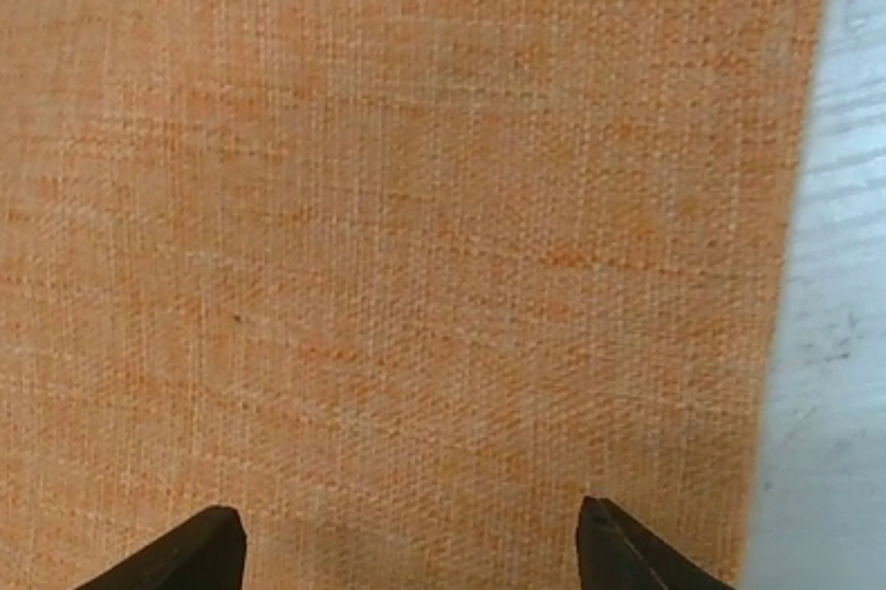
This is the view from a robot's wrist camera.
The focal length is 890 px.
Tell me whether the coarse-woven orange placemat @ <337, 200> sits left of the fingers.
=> yes
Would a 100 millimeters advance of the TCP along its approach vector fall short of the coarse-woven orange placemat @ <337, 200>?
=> no
